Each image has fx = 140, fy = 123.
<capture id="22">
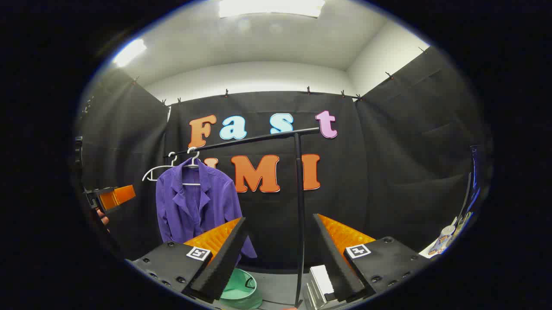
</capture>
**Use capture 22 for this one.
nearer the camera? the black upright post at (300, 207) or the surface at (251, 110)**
the black upright post at (300, 207)

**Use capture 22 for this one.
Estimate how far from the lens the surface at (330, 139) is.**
107.3cm

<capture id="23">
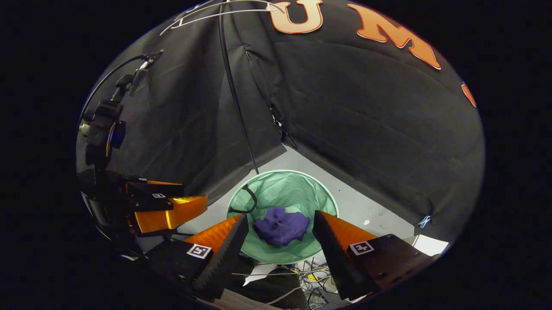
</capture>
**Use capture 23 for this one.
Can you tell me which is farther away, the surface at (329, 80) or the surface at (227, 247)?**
the surface at (329, 80)

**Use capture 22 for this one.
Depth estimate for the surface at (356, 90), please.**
198.1cm

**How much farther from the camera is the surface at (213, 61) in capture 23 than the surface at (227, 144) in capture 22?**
8.9cm

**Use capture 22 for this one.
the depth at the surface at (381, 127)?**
85.9cm

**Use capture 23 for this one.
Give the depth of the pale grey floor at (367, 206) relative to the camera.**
67.3cm

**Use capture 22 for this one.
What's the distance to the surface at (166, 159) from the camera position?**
79.1cm

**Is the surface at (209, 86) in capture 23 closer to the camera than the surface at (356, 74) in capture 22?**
yes

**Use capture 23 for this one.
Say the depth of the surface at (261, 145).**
99.3cm

